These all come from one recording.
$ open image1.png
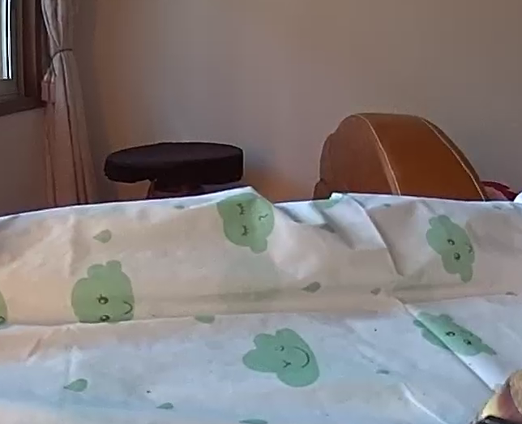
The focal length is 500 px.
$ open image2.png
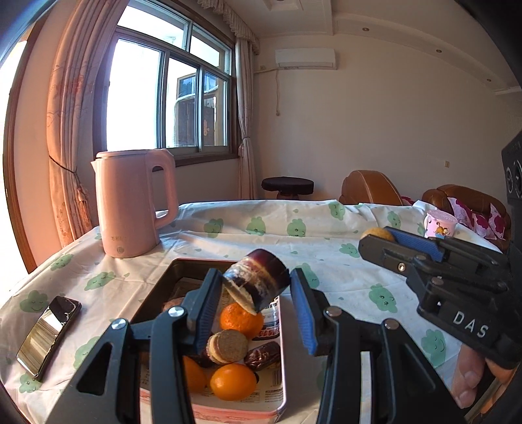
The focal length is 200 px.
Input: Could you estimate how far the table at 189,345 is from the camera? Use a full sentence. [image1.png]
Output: The camera's distance to the table at 189,345 comes out to 0.30 m.
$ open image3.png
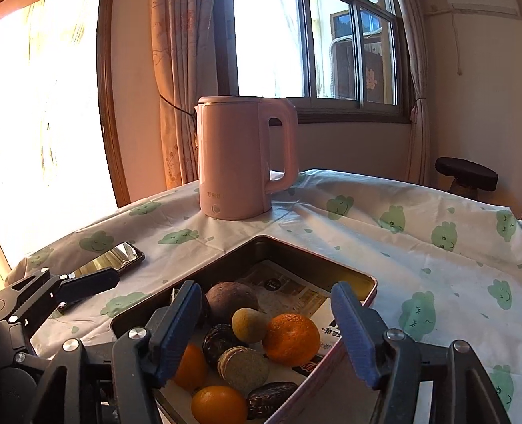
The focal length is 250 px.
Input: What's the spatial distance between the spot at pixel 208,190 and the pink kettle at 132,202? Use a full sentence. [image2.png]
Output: Taking depth into account, the spot at pixel 208,190 and the pink kettle at 132,202 are 1.60 m apart.
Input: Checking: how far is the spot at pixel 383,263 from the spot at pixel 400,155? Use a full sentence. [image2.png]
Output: Between the spot at pixel 383,263 and the spot at pixel 400,155, the distance is 2.74 m.
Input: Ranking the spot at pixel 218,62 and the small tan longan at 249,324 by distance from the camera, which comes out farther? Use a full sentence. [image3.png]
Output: As for the spot at pixel 218,62 and the small tan longan at 249,324, the farther away is the spot at pixel 218,62.
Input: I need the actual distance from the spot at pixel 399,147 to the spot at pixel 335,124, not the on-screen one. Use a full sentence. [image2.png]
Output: A straight line from the spot at pixel 399,147 to the spot at pixel 335,124 would be 0.93 m long.
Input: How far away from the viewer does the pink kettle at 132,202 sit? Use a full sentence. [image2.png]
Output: The pink kettle at 132,202 lies at roughly 0.33 m from the camera.
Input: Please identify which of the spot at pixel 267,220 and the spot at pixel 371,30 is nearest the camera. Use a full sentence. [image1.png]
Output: Of the spot at pixel 267,220 and the spot at pixel 371,30, the one in front from the camera's view is the spot at pixel 267,220.
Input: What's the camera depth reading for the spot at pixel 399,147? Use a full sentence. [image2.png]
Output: The spot at pixel 399,147 is at a depth of 1.94 m.
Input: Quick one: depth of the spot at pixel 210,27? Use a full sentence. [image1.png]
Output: The camera sees the spot at pixel 210,27 at a depth of 2.37 m.
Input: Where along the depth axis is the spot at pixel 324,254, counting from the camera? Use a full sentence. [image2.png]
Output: The spot at pixel 324,254 has a depth from the camera of 0.38 m.
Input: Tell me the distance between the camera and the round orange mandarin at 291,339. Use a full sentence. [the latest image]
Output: Seen from the camera, the round orange mandarin at 291,339 lies at a depth of 0.16 m.
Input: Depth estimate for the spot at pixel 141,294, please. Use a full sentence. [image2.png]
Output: The distance from the camera to the spot at pixel 141,294 is 0.25 m.
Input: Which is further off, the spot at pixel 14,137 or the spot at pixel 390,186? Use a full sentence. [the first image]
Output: Between the spot at pixel 14,137 and the spot at pixel 390,186, the more distant from the lens is the spot at pixel 14,137.
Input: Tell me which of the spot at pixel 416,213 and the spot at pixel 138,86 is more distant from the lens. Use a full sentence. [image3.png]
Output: Of the spot at pixel 416,213 and the spot at pixel 138,86, the camera is farther from the spot at pixel 138,86.
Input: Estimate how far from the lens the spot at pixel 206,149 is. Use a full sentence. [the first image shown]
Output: The estimated depth of the spot at pixel 206,149 from the camera is 2.20 m.
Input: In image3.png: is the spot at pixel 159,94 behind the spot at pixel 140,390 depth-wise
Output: Yes
